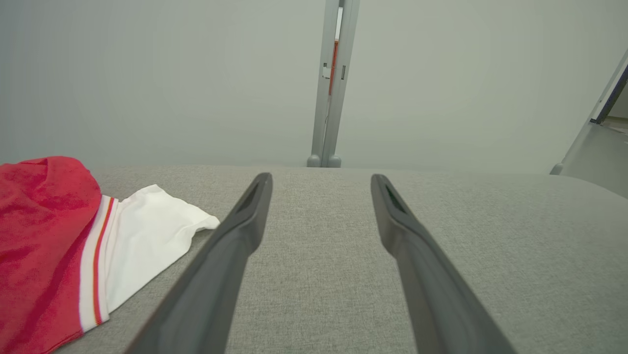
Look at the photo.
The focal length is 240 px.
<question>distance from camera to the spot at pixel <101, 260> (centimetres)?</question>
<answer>20cm</answer>
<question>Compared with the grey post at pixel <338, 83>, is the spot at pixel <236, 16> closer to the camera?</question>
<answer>yes</answer>
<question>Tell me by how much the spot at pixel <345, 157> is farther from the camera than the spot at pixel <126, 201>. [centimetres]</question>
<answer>48cm</answer>
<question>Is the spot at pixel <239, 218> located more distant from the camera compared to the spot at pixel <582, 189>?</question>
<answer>no</answer>
